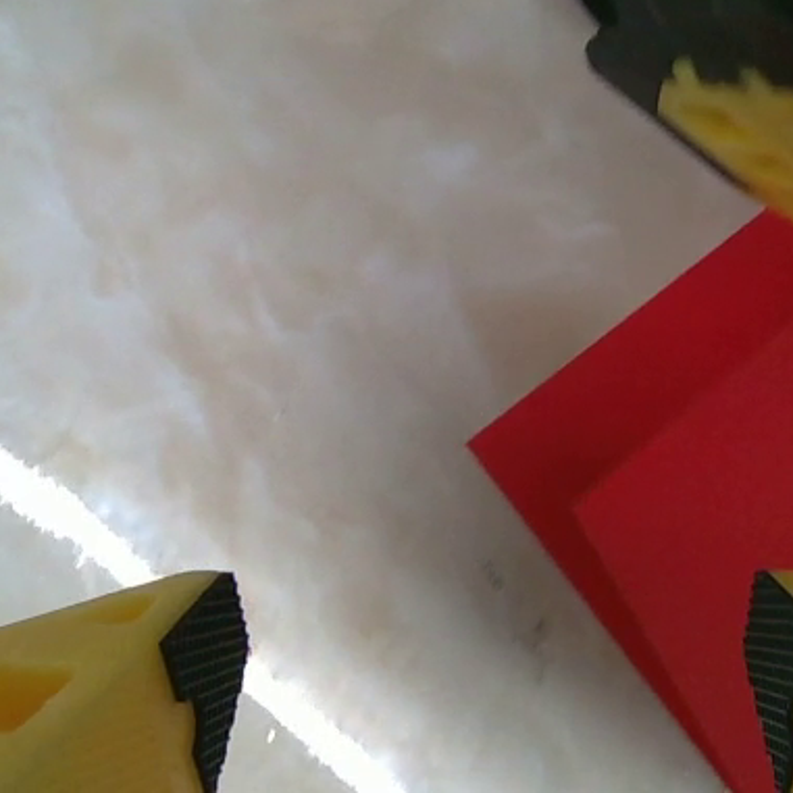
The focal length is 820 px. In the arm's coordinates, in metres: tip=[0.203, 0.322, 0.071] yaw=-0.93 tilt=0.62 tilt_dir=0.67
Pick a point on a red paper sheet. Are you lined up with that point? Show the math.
Red paper sheet: at (612, 398)
Going straight down, the gripper lands at: (500, 542)
Error right in the picture ≈ 0.022 m
Error up in the picture ≈ 0.027 m
Picture right, in the arm's axes = (cos(yaw), sin(yaw)) = (cos(-0.93), sin(-0.93)) = (0.598, -0.802)
Picture up, in the arm's axes = (-sin(yaw), cos(yaw)) = (0.802, 0.598)
Move = error right * picture right + error up * picture up = 0.022 * (0.598, -0.802) + 0.027 * (0.802, 0.598) = (0.035, -0.001) m
New position = tip + move = (0.203, 0.322) + (0.035, -0.001) = (0.238, 0.321) m
Length of the move = sqrt(0.035^2 + (-0.001)^2) = 0.035 m
Lined up (within 0.02 m)? 0.035 >= 0.02, so no
